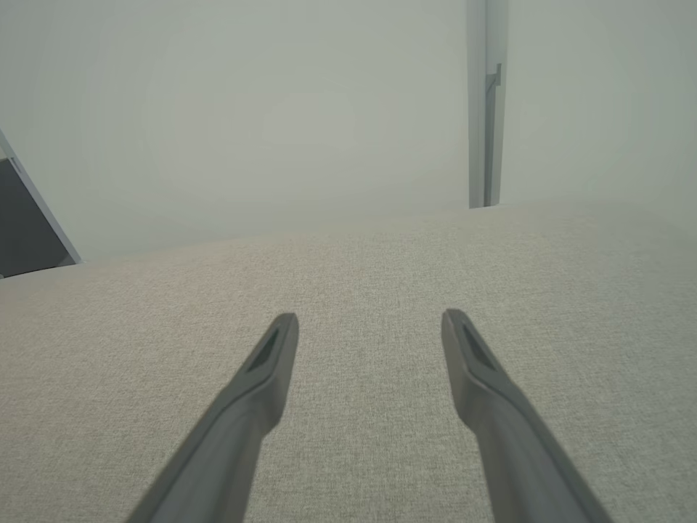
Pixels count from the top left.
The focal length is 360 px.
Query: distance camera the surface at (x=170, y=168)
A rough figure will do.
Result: Depth: 80 centimetres.
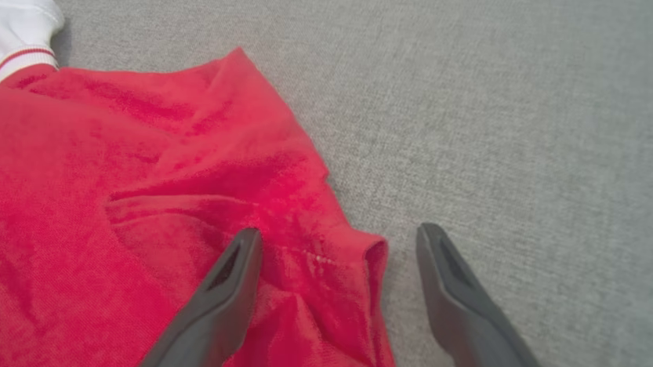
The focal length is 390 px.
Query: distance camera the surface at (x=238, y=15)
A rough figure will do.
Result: Depth: 19 centimetres.
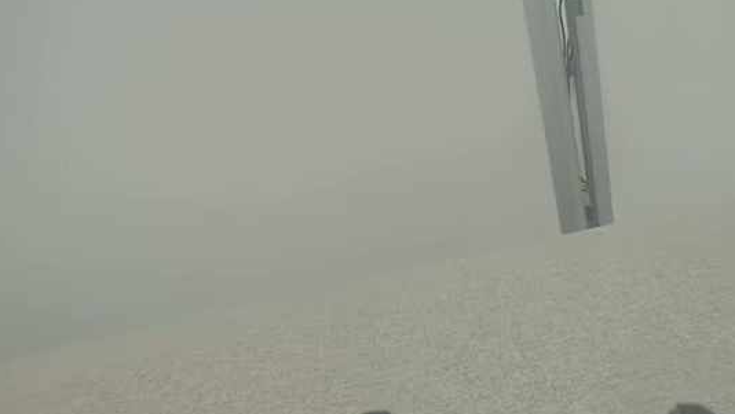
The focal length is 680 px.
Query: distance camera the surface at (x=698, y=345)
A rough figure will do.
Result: Depth: 30 centimetres.
